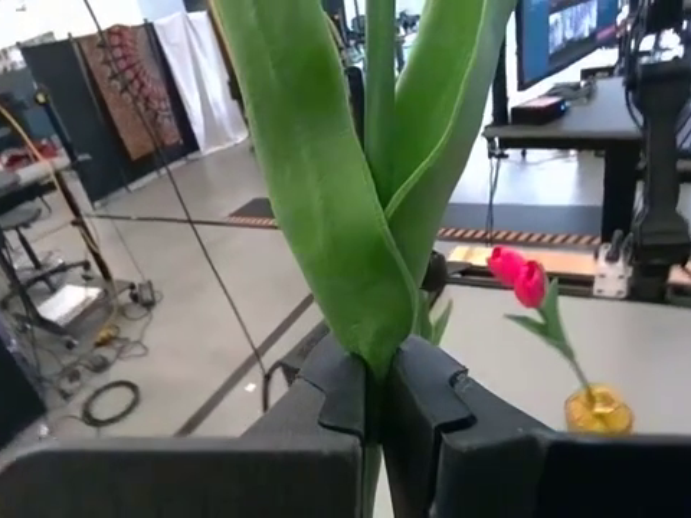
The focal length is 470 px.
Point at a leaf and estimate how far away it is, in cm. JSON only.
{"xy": [275, 30], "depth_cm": 7.8}
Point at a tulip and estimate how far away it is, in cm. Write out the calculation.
Pixel: (506, 261)
Opposite edges: (488, 258), (519, 273)
Size in the image = √((519 − 488)² + (273 − 258)²) = 34 px
Actual size ≈ 3.5 cm
Distance from the camera = focal length × actual size ÷ size in the image = 470 × 3.5 ÷ 34 = 48.4 cm
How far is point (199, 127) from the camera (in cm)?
534.2
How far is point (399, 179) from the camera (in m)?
0.092
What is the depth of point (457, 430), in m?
0.059
